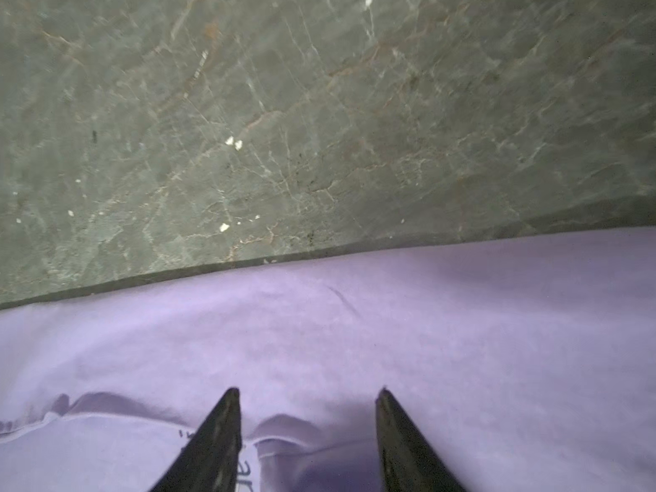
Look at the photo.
How far should the hand move laterally to line up with the cloth at pixel (545, 349)? Use centimeters.
Answer:
Right by 11.4 centimetres.
How far in front of the tool tip does the cloth at pixel (545, 349) sit along the tool axis, ignoring sideways offset? Use centimeters.
Answer:
3.5 centimetres.
